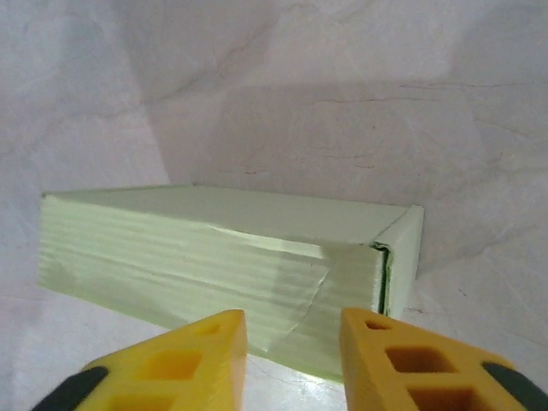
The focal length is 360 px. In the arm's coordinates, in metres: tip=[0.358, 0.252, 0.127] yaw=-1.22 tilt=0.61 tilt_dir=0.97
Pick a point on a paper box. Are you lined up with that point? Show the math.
Paper box: pixel (209, 248)
Where the gripper would land if lowered straight down: (307, 314)
Offset right in the picture ≈ -0.034 m
Offset up in the picture ≈ 0.019 m
Picture right, in the arm's axes = (cos(yaw), sin(yaw)) = (cos(-1.22), sin(-1.22)) = (0.344, -0.939)
Picture up, in the arm's axes = (-sin(yaw), cos(yaw)) = (0.939, 0.344)
Move = offset right · picture right + offset up · picture up = -0.034 · (0.344, -0.939) + 0.019 · (0.939, 0.344) = (0.006, 0.038) m
New position = tip + move = (0.358, 0.252) + (0.006, 0.038) = (0.364, 0.290) m
Length of the move = √(0.006² + 0.038²) = 0.038 m
Lined up (within 0.02 m)? 0.038 ≥ 0.02, so no
